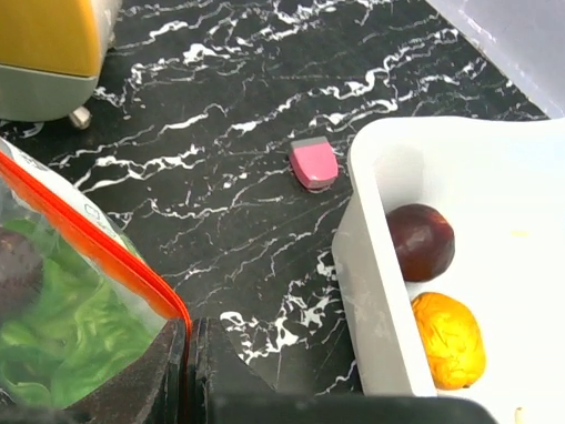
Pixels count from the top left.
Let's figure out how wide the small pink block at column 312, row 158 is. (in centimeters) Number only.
4.7
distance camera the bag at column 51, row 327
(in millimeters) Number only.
214
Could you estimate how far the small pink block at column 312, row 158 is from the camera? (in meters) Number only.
0.510
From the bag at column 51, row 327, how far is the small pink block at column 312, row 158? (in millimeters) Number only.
373
